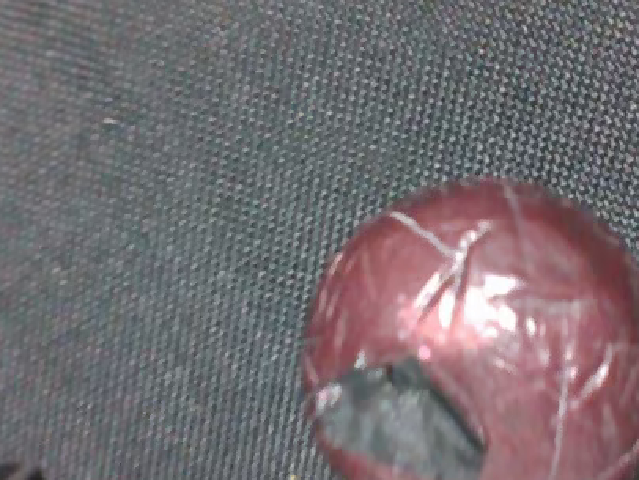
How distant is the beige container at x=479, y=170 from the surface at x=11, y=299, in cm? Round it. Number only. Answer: No beige container in view
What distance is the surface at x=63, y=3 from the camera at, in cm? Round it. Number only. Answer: 19
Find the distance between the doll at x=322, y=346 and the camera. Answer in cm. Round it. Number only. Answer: Not in frame
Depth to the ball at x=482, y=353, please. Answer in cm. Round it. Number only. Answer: 13
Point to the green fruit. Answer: Not in frame
